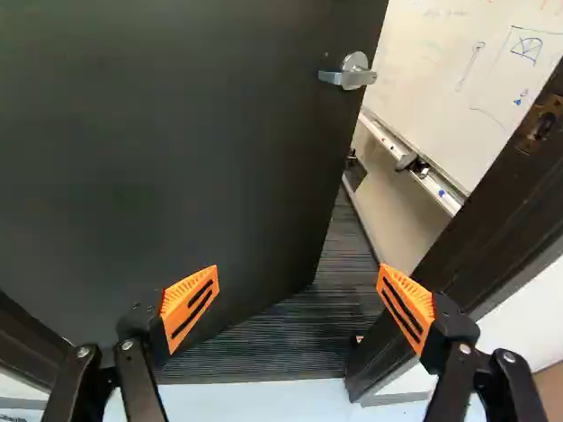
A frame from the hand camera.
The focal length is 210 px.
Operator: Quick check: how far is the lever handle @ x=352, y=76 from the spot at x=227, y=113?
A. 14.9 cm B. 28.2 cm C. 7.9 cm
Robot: B. 28.2 cm
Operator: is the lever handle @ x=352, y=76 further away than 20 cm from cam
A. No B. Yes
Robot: B. Yes
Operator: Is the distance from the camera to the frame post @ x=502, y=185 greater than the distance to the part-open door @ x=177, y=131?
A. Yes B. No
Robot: B. No
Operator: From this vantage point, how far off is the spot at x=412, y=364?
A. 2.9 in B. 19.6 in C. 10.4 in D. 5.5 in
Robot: B. 19.6 in
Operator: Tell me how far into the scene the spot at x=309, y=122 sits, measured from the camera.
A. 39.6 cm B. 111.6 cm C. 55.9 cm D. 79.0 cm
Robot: C. 55.9 cm
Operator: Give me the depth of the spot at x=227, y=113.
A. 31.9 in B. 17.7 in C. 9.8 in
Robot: B. 17.7 in
